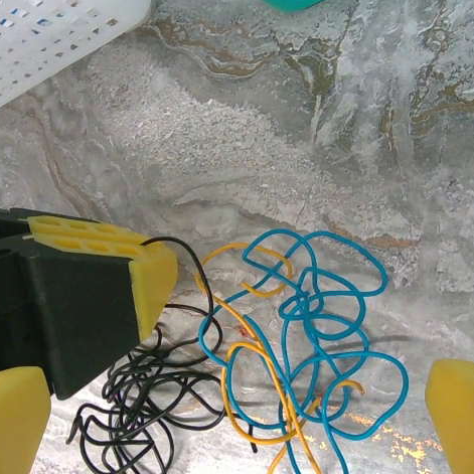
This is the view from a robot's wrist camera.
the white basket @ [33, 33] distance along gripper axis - 6.3 inches
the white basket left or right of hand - left
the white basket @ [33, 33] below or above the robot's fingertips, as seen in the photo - above
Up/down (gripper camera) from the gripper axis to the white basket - up
